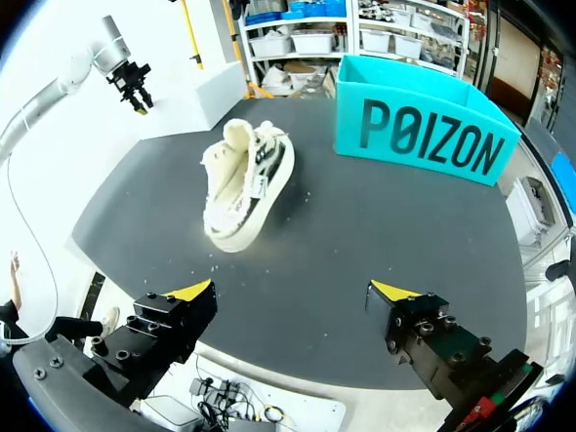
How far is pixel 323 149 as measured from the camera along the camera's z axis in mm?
410

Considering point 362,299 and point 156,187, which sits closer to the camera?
point 362,299

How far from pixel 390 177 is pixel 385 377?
0.325m

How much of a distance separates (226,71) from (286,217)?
1.833 ft

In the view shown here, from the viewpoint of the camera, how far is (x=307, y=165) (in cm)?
38.8

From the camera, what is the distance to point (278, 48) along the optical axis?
1633mm

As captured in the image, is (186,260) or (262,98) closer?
(186,260)

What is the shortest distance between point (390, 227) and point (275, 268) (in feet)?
0.589

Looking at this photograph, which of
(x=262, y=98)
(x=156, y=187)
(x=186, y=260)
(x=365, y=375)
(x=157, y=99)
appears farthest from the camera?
(x=262, y=98)

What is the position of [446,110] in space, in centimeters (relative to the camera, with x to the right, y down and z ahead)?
(26.4, -17.5, 23.4)

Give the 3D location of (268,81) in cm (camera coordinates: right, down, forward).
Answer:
(-24.9, -170.3, 220.6)

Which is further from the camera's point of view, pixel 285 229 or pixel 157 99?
pixel 157 99

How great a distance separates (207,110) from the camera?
1.684ft

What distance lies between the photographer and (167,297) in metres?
0.076

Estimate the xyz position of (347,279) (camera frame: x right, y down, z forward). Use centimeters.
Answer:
(7.6, 8.3, 25.1)

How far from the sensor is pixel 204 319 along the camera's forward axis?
9.2 centimetres

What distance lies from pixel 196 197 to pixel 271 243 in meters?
0.190

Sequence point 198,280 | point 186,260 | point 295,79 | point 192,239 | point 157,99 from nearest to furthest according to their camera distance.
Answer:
point 198,280 → point 186,260 → point 192,239 → point 157,99 → point 295,79

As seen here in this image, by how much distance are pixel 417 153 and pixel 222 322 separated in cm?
43.2

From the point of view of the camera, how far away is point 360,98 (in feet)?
0.930

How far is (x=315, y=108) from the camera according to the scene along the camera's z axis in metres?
0.530

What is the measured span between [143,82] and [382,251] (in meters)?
0.737

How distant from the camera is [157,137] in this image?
59.5cm
